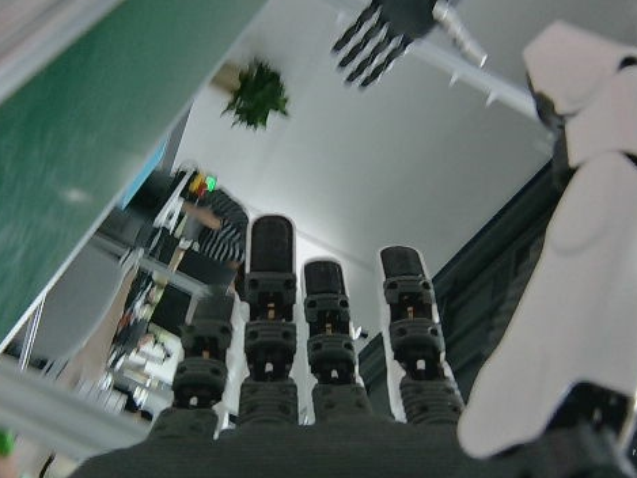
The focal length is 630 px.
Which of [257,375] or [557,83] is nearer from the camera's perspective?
[557,83]

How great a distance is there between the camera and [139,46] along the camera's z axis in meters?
0.42

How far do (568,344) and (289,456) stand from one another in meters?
0.04

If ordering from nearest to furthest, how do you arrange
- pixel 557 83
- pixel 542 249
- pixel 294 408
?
pixel 542 249 → pixel 557 83 → pixel 294 408

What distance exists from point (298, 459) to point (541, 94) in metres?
0.08

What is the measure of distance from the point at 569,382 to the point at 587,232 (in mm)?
22

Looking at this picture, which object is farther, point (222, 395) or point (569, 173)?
point (222, 395)

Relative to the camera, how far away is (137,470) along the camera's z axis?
8.3cm

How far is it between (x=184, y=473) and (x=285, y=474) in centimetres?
1.4

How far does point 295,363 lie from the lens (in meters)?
0.22

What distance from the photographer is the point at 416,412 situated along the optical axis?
0.552 feet

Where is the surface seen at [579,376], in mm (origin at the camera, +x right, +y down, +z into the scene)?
(31, 16, 76)

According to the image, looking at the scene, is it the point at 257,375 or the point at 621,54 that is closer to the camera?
the point at 621,54

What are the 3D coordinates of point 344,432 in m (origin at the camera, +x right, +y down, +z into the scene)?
(0.004, 0.029, 0.094)

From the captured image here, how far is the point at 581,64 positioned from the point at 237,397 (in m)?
0.14

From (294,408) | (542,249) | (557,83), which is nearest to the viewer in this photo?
(542,249)

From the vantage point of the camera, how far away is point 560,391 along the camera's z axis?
3.01 inches

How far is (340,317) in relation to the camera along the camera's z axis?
0.23 m

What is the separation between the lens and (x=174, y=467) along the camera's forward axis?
0.273 feet

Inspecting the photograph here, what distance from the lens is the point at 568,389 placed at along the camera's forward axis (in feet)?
0.25

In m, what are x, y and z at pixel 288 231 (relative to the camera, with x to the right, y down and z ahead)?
(-0.011, -0.003, 0.228)

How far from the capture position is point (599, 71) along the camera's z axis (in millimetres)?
114
